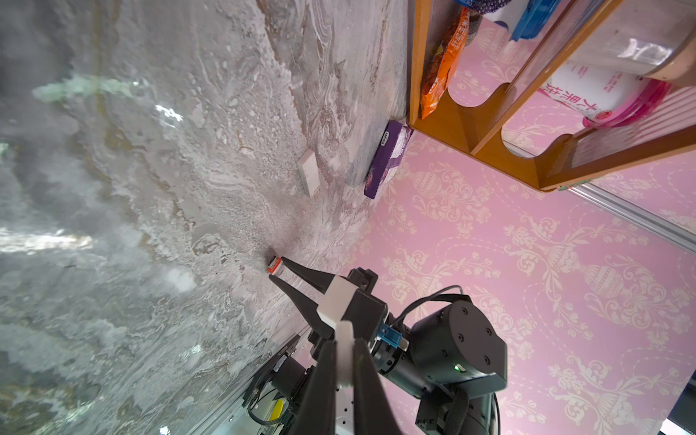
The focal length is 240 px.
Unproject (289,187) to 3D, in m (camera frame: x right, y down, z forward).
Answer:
(-0.053, -0.023, 0.230)

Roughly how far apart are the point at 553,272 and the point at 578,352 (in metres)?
0.220

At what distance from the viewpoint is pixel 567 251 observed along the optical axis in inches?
28.97

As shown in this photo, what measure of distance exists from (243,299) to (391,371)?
0.176 metres

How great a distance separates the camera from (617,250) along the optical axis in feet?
2.334

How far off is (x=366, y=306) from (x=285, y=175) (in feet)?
0.402

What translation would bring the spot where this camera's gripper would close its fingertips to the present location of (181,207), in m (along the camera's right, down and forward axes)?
(-0.090, -0.054, 0.039)

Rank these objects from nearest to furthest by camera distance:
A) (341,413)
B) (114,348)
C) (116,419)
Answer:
(114,348), (116,419), (341,413)

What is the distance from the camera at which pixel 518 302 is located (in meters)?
0.747

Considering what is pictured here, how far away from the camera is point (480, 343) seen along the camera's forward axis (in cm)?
22.1

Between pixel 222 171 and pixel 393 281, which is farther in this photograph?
pixel 393 281

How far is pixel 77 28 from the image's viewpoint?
0.071 m

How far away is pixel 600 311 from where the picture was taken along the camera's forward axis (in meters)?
0.706

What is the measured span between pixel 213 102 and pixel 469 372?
0.876 ft

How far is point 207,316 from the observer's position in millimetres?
212

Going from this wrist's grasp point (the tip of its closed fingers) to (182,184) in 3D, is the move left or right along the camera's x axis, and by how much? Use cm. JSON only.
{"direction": "left", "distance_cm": 8.5}

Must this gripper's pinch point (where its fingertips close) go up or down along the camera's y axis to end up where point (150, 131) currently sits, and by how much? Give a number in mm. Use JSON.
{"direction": "up", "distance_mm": 83}

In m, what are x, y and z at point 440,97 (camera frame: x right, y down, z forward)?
(0.183, -0.210, 0.469)

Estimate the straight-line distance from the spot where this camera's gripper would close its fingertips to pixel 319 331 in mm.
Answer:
164

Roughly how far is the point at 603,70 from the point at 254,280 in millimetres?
420

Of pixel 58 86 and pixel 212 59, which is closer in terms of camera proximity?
pixel 58 86

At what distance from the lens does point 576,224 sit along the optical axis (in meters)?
0.738

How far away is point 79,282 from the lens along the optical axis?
10.6 centimetres

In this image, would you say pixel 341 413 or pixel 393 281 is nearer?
pixel 341 413

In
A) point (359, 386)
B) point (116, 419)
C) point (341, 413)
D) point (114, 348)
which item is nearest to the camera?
point (359, 386)

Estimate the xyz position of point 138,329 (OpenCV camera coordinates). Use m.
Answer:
(-0.126, 0.066, 0.149)

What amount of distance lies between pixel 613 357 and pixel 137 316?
3.569ft
